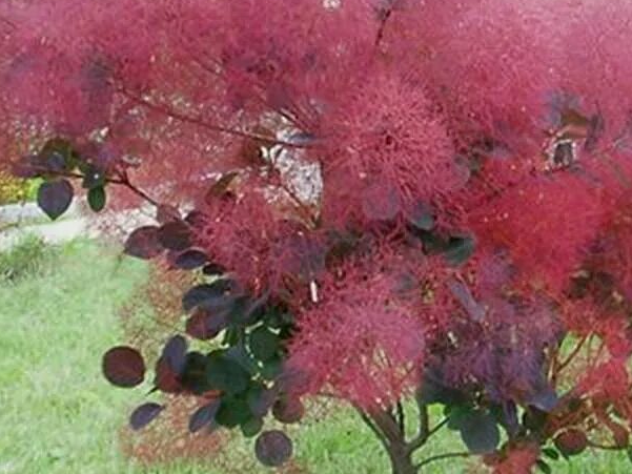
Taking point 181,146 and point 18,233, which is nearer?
point 181,146

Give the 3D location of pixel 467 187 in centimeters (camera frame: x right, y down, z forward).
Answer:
(16, -5, 138)

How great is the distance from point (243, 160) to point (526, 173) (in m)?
0.32

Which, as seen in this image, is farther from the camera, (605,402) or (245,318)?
(605,402)

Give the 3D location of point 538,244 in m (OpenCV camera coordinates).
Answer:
(0.24, 0.01, 1.38)

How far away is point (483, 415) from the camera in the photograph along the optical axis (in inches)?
56.2

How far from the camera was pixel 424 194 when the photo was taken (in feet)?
4.24

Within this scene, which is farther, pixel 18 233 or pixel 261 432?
pixel 18 233

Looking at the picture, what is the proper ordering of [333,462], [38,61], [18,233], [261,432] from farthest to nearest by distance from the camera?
[18,233] → [333,462] → [261,432] → [38,61]

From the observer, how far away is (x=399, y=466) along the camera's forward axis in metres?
1.83

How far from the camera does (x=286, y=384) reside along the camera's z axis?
138 cm

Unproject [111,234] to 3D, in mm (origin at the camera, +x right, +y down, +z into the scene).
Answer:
(-260, -3, 1685)

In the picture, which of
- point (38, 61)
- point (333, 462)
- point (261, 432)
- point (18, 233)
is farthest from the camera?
point (18, 233)

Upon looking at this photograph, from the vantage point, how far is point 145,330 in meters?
1.86

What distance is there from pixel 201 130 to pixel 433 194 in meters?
0.27

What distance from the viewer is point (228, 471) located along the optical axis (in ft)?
6.43

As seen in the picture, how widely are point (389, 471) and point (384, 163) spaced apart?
1.42 metres

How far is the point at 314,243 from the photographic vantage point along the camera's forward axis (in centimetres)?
137

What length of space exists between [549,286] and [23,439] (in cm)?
171

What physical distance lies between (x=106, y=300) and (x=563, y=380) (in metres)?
2.43

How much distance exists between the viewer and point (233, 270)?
139 cm

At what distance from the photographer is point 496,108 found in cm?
134

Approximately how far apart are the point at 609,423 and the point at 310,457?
42.3 inches
